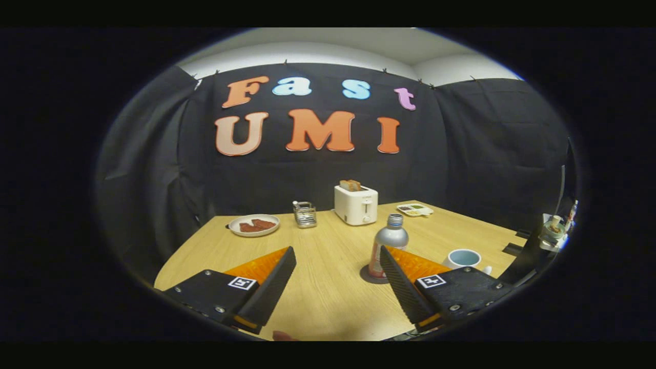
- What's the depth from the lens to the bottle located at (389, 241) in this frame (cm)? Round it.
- 27 centimetres, roughly.
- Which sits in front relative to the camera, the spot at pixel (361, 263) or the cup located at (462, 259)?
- The cup located at (462, 259) is closer.
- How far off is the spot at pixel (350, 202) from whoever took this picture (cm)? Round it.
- 61 centimetres from the camera.
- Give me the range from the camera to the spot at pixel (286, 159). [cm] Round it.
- Looks like 77 centimetres.
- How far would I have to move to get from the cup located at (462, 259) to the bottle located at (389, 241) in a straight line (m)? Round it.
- That's roughly 0.19 metres.
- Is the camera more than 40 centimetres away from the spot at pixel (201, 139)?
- yes
